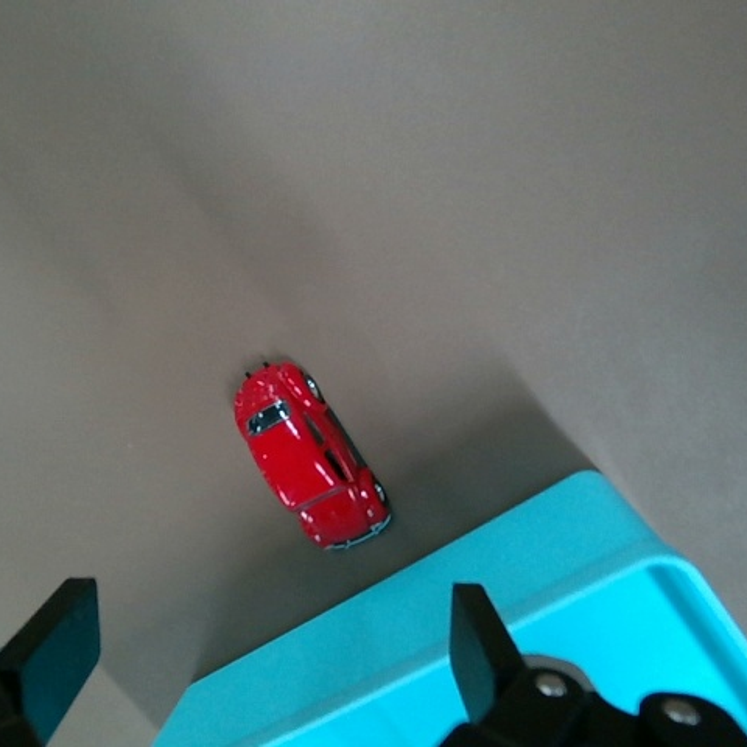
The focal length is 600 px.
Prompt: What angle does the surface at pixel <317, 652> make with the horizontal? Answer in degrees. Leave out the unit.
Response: 87

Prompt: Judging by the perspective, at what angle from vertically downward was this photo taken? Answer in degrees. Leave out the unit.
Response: 16

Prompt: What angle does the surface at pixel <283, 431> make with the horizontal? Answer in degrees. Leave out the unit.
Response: 5

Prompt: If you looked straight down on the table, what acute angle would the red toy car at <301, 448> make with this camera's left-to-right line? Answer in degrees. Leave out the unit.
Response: 59

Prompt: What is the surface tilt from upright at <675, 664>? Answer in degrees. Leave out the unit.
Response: 88

